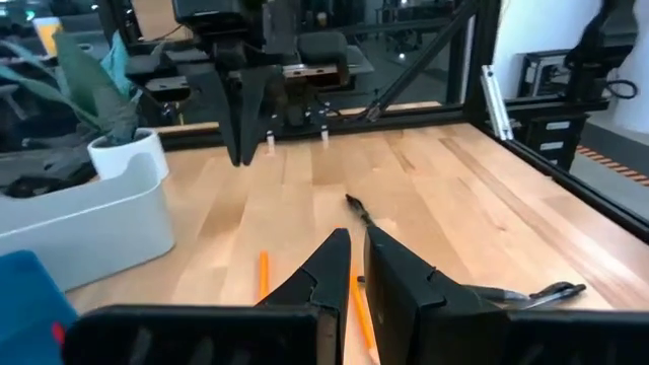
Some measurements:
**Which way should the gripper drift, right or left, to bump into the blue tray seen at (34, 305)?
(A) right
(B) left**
(B) left

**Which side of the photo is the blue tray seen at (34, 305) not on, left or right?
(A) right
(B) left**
(A) right

